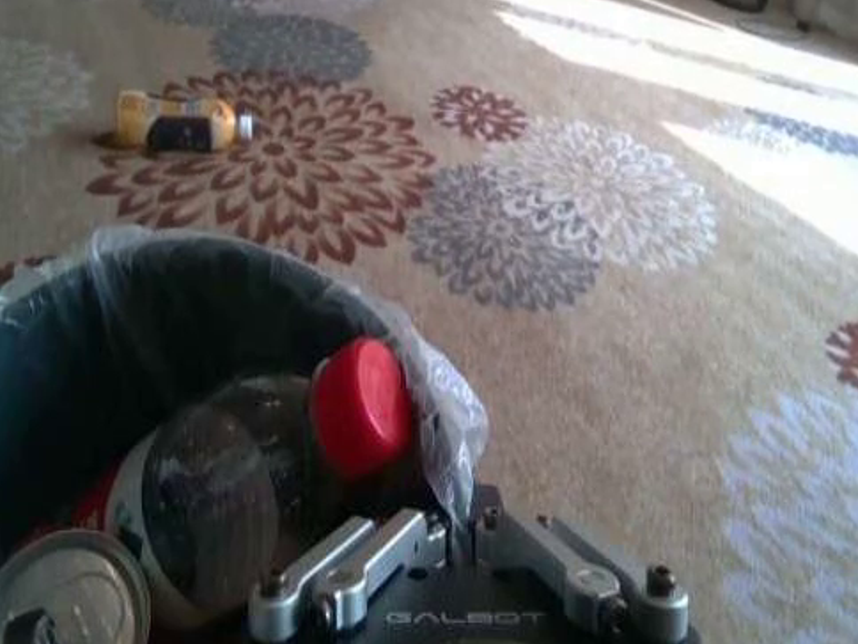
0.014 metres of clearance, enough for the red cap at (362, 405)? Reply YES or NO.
NO.
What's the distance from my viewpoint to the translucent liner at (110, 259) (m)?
~0.217 metres.
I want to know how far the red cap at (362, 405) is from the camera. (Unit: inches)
~6.4 inches.
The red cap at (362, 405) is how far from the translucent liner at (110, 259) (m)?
~0.119 metres.
